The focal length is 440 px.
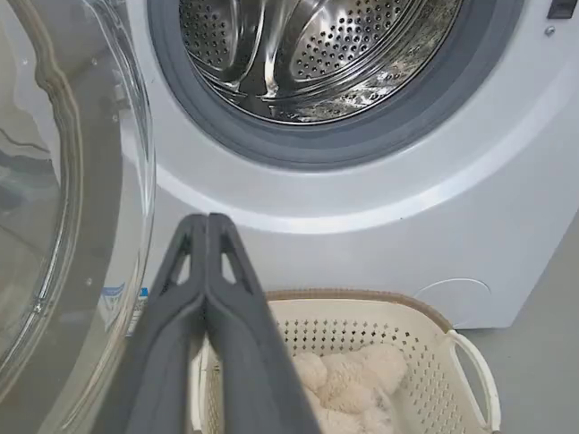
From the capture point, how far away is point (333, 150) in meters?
0.501

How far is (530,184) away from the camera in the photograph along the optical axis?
535mm

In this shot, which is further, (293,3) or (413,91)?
(293,3)

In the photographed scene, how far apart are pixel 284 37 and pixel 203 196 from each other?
0.410 metres

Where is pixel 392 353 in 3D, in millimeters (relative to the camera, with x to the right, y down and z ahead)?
(131, 177, 607)

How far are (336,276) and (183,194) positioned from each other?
0.759 feet

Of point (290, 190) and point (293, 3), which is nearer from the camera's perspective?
point (290, 190)

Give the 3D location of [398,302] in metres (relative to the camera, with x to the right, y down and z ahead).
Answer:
(0.135, 0.108, 0.590)

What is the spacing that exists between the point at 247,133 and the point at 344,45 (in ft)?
1.306

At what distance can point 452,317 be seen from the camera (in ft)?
2.245

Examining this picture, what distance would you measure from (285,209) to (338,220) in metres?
0.066

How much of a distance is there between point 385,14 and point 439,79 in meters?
0.315

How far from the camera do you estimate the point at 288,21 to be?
76.2cm

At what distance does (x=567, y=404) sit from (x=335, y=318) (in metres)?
0.343

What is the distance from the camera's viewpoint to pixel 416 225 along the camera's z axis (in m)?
0.557

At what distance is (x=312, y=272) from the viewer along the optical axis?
59.1 cm

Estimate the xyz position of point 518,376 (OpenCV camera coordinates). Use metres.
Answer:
(0.324, 0.228, 0.689)

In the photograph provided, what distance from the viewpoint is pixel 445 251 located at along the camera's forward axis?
0.591 meters

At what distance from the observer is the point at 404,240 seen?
0.571 meters

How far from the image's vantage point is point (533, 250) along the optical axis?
0.607m
